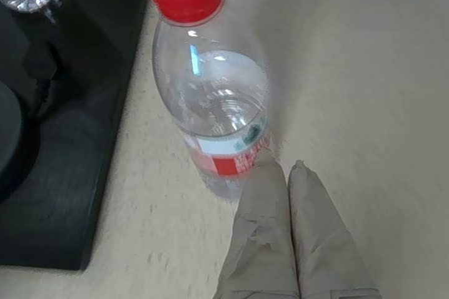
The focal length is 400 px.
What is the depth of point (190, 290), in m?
0.31
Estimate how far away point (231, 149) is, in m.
0.23
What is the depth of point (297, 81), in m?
0.35
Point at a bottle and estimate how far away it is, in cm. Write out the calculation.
Position in the image: (209, 65)
Edge pixels: (160, 95), (265, 70)
Size in the image = sqrt((265 - 160)^2 + (95 - 70)^2) = 108 px
Physical size ≈ 5.6 cm
Depth = focal length * physical size / size in the image = 400 * 5.6 / 108 = 20.7 cm
